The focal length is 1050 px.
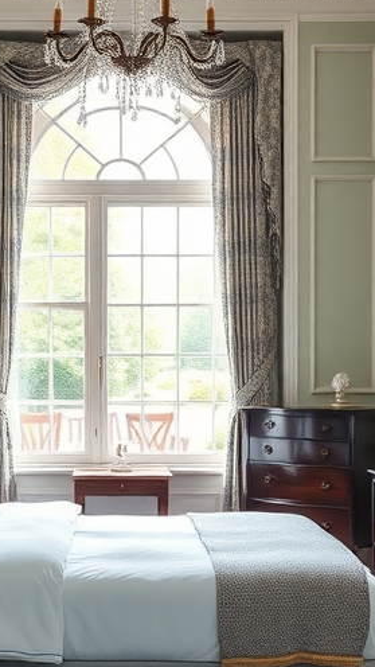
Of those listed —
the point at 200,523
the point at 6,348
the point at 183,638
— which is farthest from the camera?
the point at 6,348

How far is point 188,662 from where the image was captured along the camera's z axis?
3362mm

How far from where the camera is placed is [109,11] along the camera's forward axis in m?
3.98

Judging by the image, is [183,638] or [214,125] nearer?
[183,638]

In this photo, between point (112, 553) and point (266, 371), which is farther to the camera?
point (266, 371)

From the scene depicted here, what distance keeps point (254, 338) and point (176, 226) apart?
0.87 metres

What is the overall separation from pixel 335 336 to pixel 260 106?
1410mm

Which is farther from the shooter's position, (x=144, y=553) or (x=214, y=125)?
(x=214, y=125)

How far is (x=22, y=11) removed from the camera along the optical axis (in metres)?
6.06

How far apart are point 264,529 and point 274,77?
3.01 m

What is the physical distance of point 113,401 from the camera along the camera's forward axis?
636cm

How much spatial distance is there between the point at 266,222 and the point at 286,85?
81 centimetres

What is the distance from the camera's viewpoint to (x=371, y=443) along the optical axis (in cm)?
564

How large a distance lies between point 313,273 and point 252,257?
0.37m

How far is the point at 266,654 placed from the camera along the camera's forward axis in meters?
3.34

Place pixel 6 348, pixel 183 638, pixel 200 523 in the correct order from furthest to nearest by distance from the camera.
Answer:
pixel 6 348, pixel 200 523, pixel 183 638

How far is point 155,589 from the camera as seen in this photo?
3370mm

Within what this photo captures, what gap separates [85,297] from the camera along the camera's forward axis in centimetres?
637

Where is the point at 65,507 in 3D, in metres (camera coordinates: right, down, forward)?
(-0.54, 0.76, 4.57)

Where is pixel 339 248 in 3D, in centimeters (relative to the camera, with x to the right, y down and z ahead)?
(88, -50, 618)

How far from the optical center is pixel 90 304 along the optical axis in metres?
6.36

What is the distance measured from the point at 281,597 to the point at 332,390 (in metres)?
2.87

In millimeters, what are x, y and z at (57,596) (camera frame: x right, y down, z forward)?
(-415, 836, 3322)
